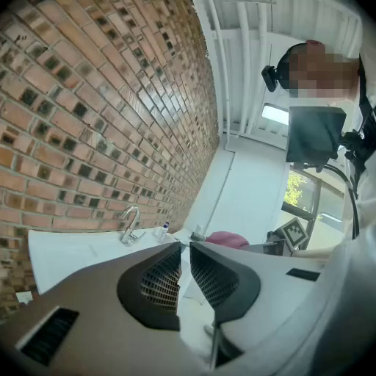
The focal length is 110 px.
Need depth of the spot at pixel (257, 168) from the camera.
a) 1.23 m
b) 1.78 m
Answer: b)
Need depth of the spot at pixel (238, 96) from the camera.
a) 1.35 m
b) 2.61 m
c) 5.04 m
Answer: a)
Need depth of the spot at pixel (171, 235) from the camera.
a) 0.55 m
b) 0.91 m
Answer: b)
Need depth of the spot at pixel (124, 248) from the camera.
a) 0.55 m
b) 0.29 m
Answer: a)
